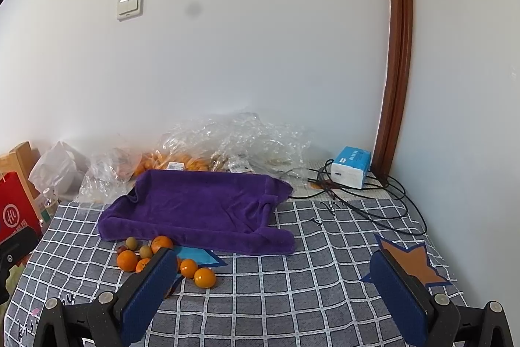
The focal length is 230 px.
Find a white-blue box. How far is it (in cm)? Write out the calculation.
Location: (350, 167)
Edges: (334, 160), (367, 172)
Apparent size = √((367 − 334)² + (172 − 160)²) = 35 px
True size ≈ 9.1 cm
Distance = focal length × true size ÷ apparent size = 230 × 9.1 ÷ 35 = 59.8 cm
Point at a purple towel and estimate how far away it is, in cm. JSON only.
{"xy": [221, 212], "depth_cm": 46.6}
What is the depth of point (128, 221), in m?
0.37
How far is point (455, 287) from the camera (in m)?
0.30
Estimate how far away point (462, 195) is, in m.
0.37
